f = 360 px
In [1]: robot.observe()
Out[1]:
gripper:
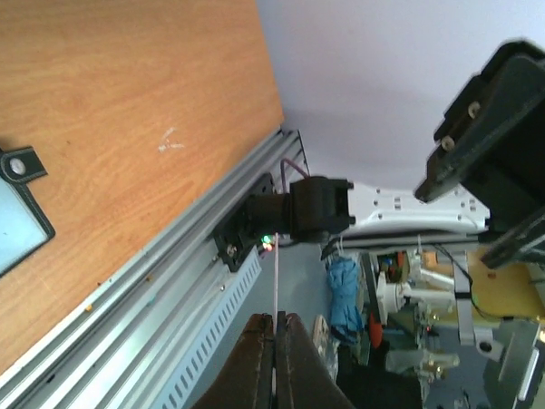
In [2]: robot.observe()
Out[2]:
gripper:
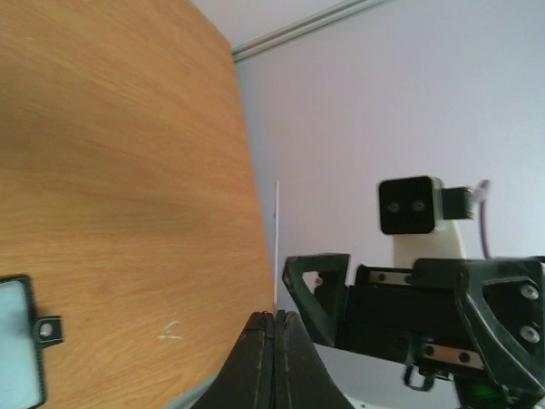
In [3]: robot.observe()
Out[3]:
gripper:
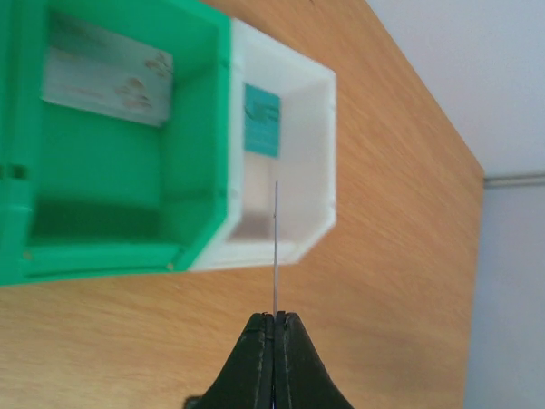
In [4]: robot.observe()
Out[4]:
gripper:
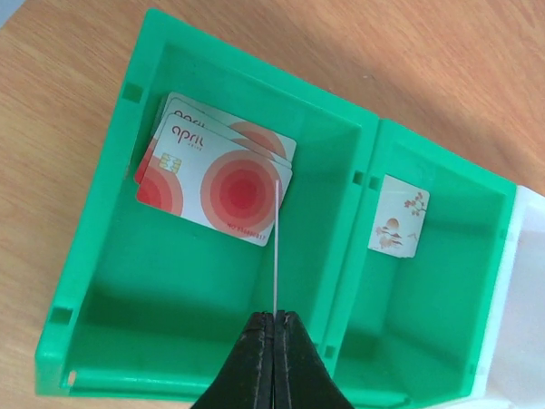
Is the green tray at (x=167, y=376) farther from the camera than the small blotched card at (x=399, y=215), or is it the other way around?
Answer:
the small blotched card
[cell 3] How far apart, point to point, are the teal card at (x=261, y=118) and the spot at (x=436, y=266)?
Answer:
about 19.5 inches
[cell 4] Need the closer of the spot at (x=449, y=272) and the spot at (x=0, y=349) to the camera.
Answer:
the spot at (x=0, y=349)
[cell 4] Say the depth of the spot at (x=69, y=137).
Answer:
about 7.8 inches
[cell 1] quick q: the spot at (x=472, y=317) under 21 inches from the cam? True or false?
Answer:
false
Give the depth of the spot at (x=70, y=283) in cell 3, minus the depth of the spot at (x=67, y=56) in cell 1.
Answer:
-1.8 inches
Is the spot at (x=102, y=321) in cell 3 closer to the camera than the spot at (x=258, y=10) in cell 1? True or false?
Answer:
true
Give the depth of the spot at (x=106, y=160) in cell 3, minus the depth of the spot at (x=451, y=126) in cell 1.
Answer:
2.4 inches
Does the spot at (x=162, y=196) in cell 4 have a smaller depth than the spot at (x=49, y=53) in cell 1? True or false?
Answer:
true
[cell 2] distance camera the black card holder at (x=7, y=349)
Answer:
about 10.2 inches
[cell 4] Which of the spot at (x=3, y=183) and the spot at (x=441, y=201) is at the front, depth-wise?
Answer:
the spot at (x=3, y=183)
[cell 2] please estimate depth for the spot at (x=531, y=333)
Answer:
about 6.8 inches
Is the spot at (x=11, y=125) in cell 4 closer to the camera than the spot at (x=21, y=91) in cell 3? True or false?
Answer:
false
